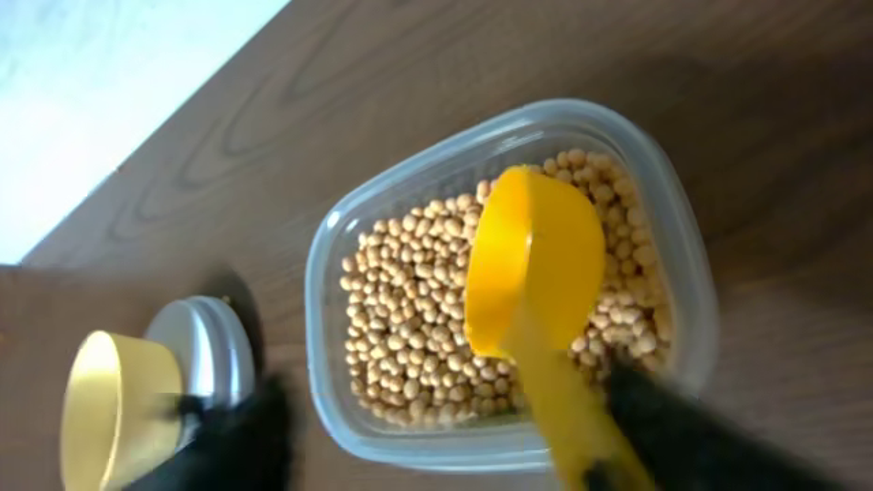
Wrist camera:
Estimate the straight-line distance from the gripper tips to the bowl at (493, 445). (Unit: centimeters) Roughly 6.3 cm.
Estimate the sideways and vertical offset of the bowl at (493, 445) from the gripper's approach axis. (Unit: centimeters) 2.0 cm right, 5.0 cm down.
